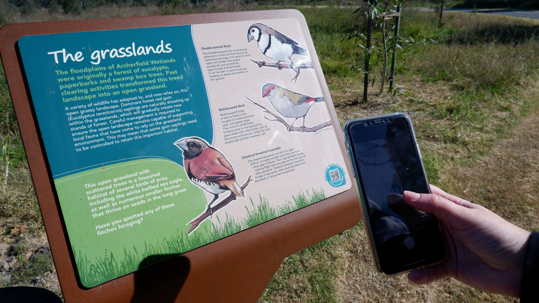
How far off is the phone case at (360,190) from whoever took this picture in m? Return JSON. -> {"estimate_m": 0.326}
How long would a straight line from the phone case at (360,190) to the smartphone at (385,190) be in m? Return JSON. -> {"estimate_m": 0.026}
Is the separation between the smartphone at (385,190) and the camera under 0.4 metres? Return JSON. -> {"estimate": true}
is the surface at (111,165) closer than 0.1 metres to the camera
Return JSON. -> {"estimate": false}
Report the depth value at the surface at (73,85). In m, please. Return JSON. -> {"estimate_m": 0.284}
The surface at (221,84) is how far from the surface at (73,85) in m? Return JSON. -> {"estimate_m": 0.123}
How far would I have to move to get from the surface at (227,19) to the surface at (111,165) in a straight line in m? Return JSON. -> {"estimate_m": 0.189}
